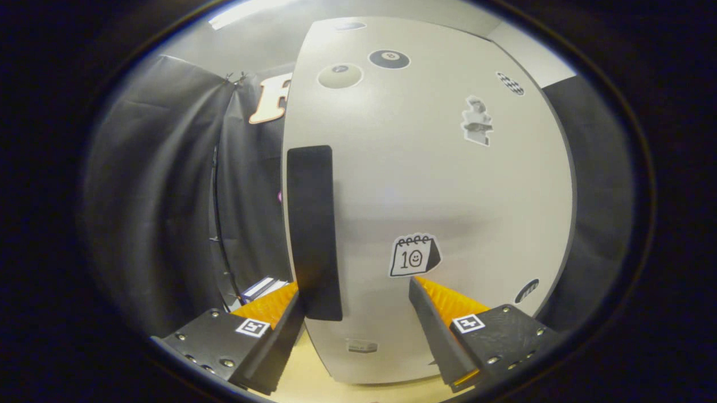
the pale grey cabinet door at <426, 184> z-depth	148 mm
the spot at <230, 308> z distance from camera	651 mm
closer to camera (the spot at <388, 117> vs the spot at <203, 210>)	the spot at <388, 117>
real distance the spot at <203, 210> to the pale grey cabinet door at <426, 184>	901 mm
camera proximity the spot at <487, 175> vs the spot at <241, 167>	the spot at <487, 175>
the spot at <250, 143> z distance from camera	722 mm
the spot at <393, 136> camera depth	149 mm
